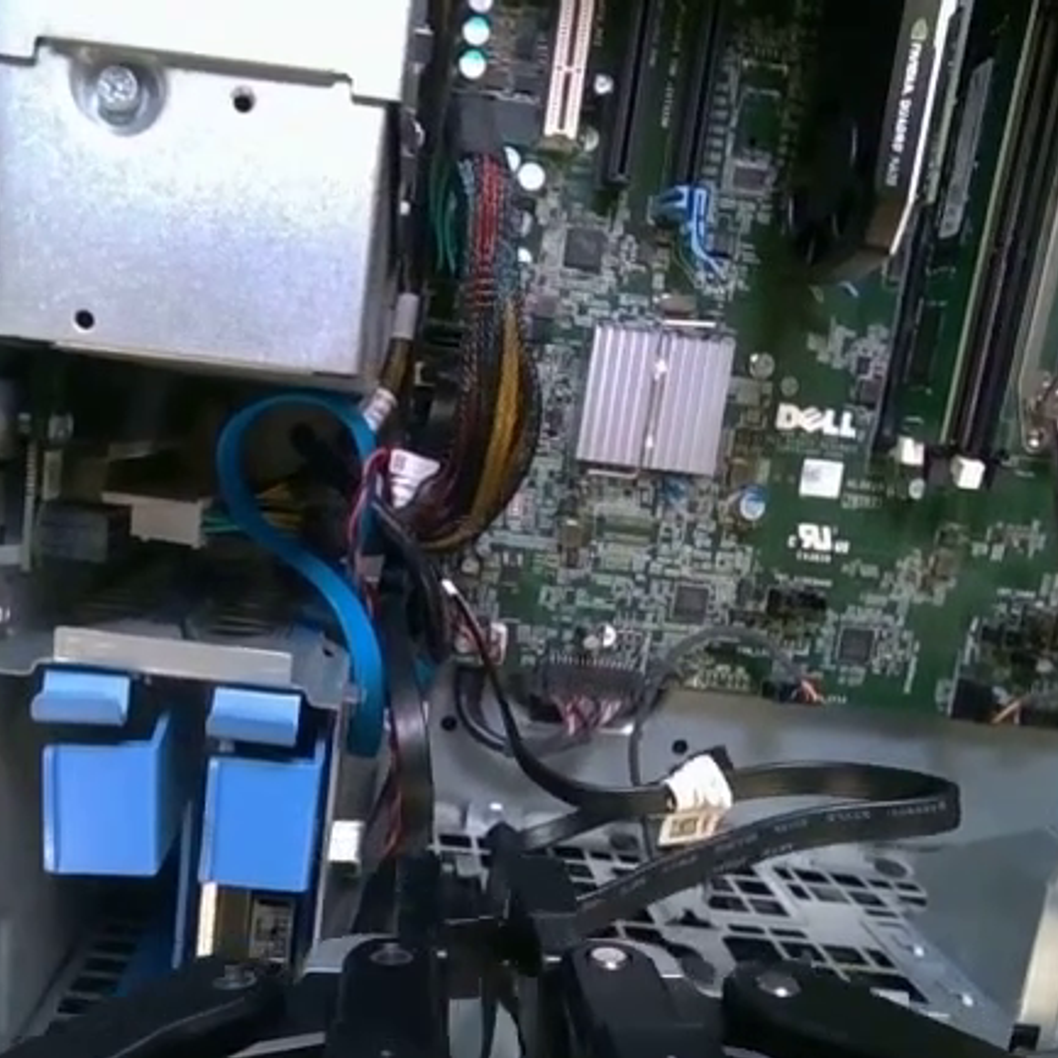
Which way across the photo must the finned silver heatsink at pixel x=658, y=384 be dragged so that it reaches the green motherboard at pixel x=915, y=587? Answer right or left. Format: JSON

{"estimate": "right"}

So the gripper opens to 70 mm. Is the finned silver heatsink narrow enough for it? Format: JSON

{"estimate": true}

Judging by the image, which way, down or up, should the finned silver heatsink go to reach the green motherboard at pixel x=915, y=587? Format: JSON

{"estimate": "down"}

